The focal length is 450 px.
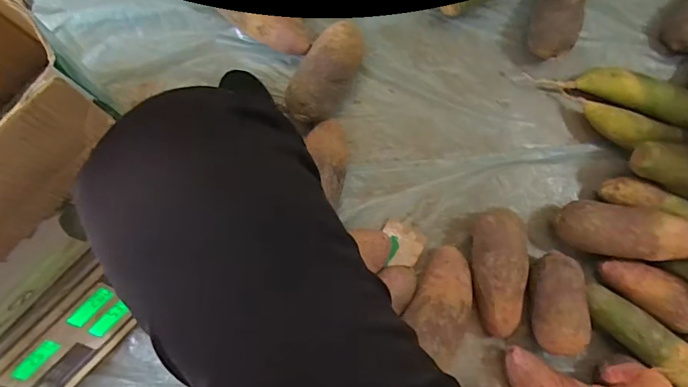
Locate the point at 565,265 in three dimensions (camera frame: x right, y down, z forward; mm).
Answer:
(291, 95, 594)

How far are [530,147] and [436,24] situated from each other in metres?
0.24

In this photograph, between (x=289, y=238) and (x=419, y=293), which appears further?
(x=419, y=293)

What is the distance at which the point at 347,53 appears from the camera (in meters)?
0.61

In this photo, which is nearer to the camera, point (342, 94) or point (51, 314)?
point (51, 314)

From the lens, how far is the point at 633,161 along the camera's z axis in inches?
25.24

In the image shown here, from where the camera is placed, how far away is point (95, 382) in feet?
1.95

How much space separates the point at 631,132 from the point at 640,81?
7.9 centimetres

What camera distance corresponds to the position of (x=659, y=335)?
59.4 cm

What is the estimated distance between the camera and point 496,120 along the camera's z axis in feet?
2.21

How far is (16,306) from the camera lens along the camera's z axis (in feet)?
1.53

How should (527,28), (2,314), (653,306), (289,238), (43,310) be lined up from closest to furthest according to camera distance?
(289,238), (2,314), (43,310), (653,306), (527,28)

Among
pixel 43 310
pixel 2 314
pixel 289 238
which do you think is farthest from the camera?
pixel 43 310

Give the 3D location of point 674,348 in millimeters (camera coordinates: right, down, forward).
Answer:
(427, 201, 583)

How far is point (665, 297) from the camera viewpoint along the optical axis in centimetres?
59.3

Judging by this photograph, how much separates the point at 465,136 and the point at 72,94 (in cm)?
51.5

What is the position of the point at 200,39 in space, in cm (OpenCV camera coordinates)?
(-21.2, -22.8, 66.8)

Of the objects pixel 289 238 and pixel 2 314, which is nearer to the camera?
pixel 289 238

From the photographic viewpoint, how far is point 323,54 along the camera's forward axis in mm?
597

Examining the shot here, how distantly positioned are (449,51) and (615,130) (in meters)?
0.27

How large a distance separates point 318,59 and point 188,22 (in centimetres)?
22.2

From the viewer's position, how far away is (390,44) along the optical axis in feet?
2.25

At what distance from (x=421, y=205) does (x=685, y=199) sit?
0.37m
